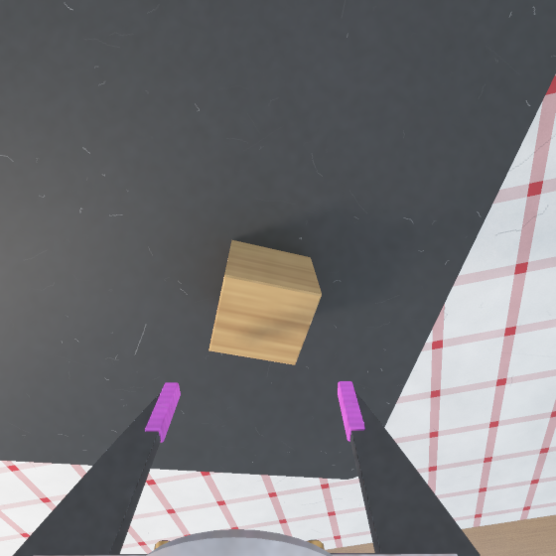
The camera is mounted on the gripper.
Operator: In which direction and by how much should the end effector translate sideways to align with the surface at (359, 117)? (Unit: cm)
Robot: right by 4.7 cm
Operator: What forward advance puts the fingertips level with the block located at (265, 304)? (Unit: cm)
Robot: 2.4 cm
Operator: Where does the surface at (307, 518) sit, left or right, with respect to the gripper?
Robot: right
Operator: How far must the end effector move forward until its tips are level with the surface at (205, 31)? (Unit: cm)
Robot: 5.9 cm
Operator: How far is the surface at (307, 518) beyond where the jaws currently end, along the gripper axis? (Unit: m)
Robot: 0.084 m
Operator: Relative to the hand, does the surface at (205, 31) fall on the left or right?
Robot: left
